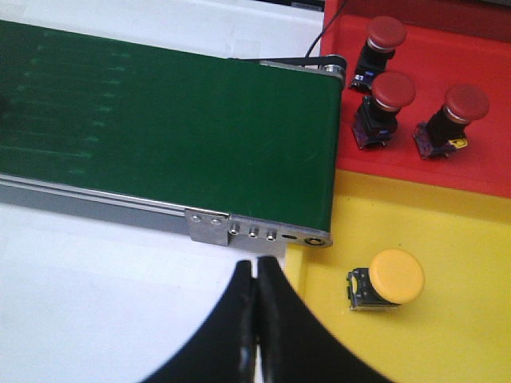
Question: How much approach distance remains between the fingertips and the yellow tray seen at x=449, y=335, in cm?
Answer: 16.6 centimetres forward.

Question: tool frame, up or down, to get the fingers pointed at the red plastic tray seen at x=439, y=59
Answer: In gripper coordinates, pointing straight at the red plastic tray seen at x=439, y=59 requires the gripper to move up.

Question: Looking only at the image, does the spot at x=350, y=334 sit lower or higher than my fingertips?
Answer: The spot at x=350, y=334 is lower in the image.

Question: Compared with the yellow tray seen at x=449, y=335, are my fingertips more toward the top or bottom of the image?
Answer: The fingertips are closer to the top edge than the yellow tray seen at x=449, y=335.

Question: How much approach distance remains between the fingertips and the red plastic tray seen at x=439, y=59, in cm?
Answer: 38.9 centimetres forward.

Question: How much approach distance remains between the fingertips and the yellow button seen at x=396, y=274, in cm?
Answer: 13.4 centimetres forward.

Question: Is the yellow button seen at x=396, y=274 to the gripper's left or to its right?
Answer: That's right.

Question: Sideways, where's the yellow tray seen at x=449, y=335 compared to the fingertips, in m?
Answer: 0.159 metres right to line up with the yellow tray seen at x=449, y=335.

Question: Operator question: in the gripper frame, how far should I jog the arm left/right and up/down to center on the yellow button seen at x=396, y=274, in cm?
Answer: In the gripper's frame, pointing the fingers straight at the yellow button seen at x=396, y=274 calls for a shift of 9.4 centimetres right and 8.4 centimetres down.

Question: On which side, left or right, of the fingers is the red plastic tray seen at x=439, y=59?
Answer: Confirmed: right.

